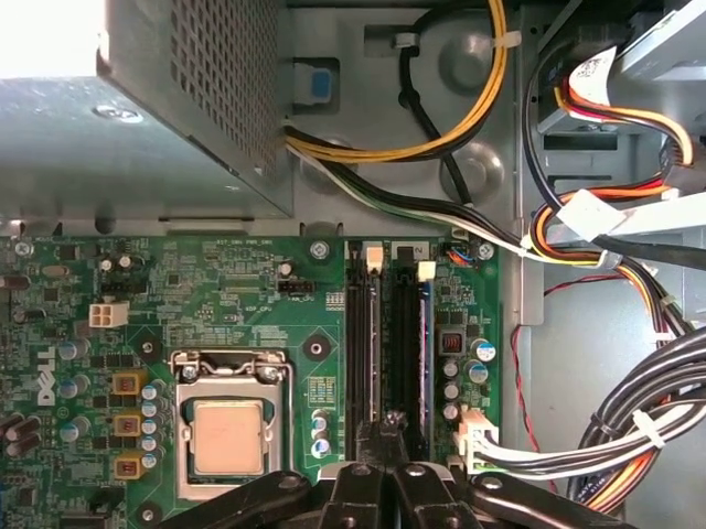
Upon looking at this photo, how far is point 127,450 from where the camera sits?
0.629 ft

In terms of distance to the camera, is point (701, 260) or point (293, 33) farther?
point (293, 33)

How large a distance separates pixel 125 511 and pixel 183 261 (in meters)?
0.115

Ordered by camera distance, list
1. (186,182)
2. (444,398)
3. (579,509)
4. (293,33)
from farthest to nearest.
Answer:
(293,33) → (444,398) → (186,182) → (579,509)

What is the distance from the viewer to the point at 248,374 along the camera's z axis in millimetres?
189

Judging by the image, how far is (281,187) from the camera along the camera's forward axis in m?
0.172

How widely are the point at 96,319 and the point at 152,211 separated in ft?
0.170

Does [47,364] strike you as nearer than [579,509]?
No

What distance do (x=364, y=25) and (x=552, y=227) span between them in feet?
0.412

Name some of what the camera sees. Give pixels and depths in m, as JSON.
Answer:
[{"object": "processor socket", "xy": [230, 435], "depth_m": 0.186}]

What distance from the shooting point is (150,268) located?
19.3cm

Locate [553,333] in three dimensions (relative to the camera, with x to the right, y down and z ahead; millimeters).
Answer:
(95, 30, 205)

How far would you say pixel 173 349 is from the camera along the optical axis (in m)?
0.192

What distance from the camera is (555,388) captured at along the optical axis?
205mm

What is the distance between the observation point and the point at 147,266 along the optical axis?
0.634 ft

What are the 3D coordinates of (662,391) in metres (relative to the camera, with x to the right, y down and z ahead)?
(0.099, 0.039, 0.137)

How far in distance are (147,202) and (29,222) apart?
90 mm

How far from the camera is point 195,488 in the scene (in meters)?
0.187
